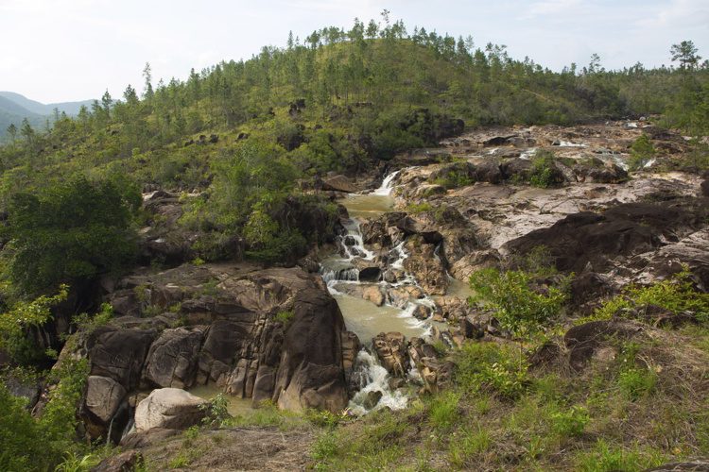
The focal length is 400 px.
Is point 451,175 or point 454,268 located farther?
point 451,175

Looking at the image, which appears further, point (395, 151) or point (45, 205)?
point (395, 151)

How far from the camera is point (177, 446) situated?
32.6ft

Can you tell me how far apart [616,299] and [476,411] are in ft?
26.2

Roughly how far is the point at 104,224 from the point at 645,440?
28.1 metres

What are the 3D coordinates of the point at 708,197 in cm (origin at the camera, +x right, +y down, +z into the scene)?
(2510, -271, 2825)

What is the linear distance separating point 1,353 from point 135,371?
346 inches

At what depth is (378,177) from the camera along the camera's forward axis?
192 ft

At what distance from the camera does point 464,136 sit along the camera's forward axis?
254 ft

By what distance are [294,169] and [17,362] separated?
73.7ft

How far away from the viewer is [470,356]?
1455 centimetres

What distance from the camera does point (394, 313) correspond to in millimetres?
24516

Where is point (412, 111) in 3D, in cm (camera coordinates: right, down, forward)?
(1054, -2254, 7225)

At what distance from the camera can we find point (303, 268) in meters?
28.6

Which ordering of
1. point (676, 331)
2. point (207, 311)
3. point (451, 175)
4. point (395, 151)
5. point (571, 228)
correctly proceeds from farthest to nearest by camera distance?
point (395, 151), point (451, 175), point (571, 228), point (207, 311), point (676, 331)

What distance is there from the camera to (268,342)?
19406mm

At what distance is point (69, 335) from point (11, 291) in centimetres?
506

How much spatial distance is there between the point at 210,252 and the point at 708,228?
30.8 meters

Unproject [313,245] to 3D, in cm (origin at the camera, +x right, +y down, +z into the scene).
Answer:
(-331, 80, 3203)

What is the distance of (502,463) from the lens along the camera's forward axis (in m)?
6.72

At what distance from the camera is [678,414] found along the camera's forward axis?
21.7ft

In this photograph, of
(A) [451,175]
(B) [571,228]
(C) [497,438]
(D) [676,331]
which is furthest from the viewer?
(A) [451,175]
